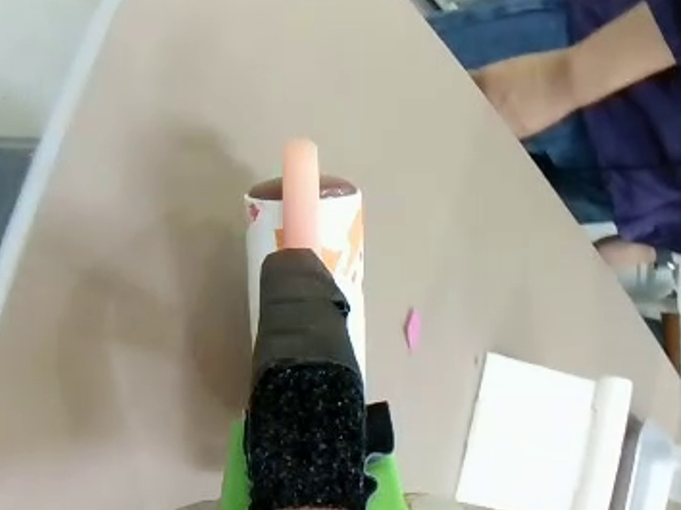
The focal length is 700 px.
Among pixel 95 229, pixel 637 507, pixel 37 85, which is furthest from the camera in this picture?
pixel 37 85

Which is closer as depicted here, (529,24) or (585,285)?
(585,285)

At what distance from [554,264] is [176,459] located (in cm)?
41.0

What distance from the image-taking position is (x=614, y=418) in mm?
457

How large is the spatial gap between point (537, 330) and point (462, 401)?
0.131m

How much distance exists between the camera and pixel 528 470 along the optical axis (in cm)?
45.5

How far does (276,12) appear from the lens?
305 mm

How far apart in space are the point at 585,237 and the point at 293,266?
55.2cm

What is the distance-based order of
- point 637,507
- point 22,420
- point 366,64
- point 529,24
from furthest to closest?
point 637,507
point 529,24
point 366,64
point 22,420

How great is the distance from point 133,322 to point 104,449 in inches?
1.90

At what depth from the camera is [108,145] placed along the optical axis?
0.237 metres

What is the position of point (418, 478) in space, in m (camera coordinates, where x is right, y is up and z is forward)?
(0.049, -0.135, 0.411)

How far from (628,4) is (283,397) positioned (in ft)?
2.241

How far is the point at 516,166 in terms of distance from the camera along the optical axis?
1.685ft

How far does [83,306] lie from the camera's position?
230mm

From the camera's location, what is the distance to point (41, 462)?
21.6 centimetres

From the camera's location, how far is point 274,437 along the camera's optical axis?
0.353ft

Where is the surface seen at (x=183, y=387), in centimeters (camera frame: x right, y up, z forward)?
(-6.1, -5.2, 26.6)

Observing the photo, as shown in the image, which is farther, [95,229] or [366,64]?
[366,64]

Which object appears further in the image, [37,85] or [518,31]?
[37,85]

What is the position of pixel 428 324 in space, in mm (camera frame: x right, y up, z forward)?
(52, -41, 412)

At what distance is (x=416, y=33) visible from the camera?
0.399 metres

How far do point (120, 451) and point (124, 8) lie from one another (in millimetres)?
165
